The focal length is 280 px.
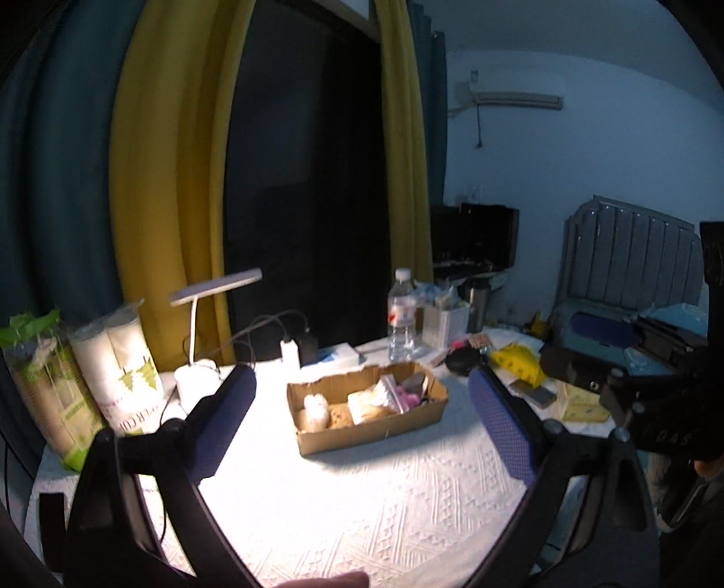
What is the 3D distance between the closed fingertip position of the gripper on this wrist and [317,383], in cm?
38.3

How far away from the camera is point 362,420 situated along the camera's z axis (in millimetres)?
401

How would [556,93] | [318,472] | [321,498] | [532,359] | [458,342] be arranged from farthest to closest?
[556,93], [458,342], [532,359], [318,472], [321,498]

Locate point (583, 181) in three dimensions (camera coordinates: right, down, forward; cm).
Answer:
(176.1, -87.2, 152.0)

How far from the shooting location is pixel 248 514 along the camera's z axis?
0.257 metres

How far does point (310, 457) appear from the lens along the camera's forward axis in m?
0.378

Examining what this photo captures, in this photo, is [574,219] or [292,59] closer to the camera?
[292,59]

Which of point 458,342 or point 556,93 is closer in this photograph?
point 458,342

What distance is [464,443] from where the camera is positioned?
397 mm

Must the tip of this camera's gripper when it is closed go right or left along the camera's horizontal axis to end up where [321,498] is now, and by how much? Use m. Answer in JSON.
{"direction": "left", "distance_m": 0.053}

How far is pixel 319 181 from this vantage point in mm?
1030

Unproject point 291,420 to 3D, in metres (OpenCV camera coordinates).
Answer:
(-0.102, 0.192, 0.376)

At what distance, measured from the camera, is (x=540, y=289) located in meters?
1.949

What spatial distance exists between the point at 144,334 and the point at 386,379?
1.832 feet

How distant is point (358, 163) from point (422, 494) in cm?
120.8

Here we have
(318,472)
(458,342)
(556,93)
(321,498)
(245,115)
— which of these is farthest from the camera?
(556,93)

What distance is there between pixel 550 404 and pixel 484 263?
1594 mm

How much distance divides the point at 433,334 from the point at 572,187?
1951mm

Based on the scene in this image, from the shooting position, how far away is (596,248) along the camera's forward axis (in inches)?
60.54

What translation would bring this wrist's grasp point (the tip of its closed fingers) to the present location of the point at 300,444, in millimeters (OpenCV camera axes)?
(-89, 192, 232)

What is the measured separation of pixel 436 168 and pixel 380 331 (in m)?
1.141

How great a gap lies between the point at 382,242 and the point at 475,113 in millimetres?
1709

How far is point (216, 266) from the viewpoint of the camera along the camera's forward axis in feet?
2.018

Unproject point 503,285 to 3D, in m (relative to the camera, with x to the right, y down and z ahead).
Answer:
(1.166, -0.057, 2.034)

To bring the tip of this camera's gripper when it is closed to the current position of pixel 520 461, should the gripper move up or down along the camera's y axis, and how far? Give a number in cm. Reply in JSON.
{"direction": "down", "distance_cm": 1.8}

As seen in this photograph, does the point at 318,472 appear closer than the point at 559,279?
Yes

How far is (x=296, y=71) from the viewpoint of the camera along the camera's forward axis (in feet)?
2.672
